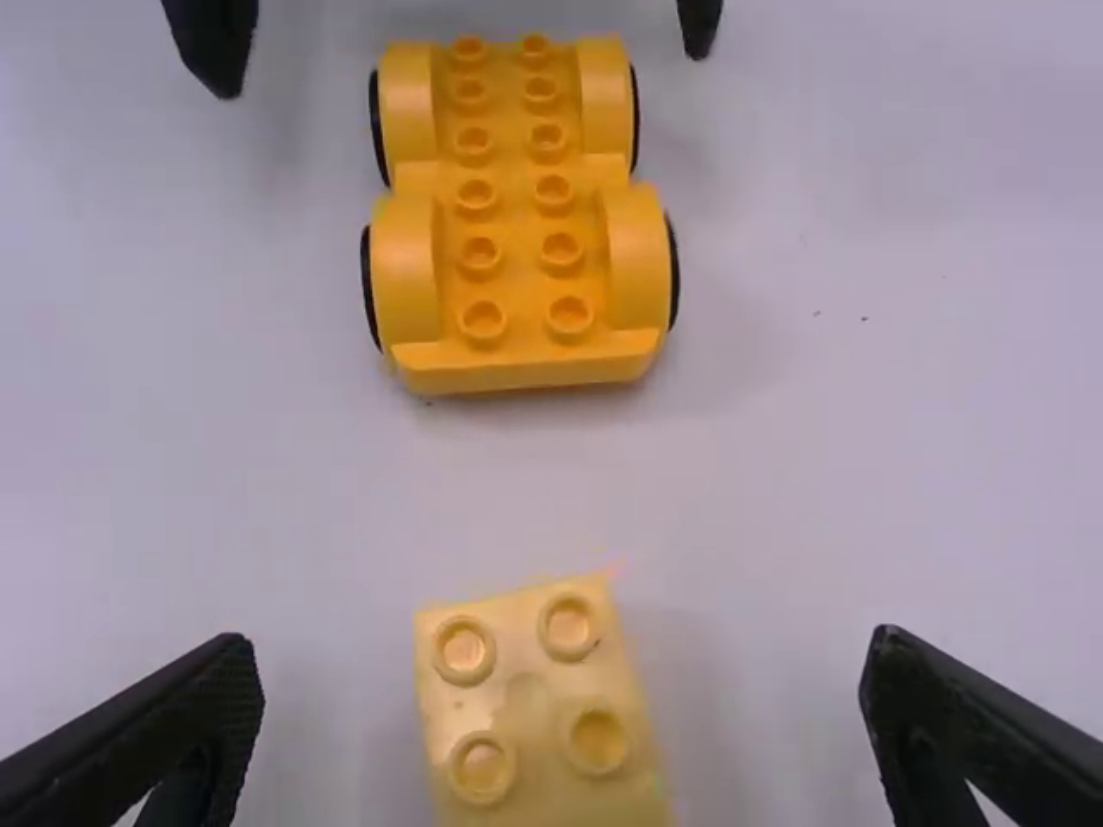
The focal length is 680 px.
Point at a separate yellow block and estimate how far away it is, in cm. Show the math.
Position in the image: (535, 710)
Opposite edges: (427, 743), (641, 698)
Apparent size = sqrt((641 - 427)^2 + (743 - 698)^2) = 219 px
Real size ≈ 3.1 cm
Distance from the camera = focal length * real size / apparent size = 680 * 3.1 / 219 = 9.6 cm
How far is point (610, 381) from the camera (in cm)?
14.6
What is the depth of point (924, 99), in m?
0.19
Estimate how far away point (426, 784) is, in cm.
11.0
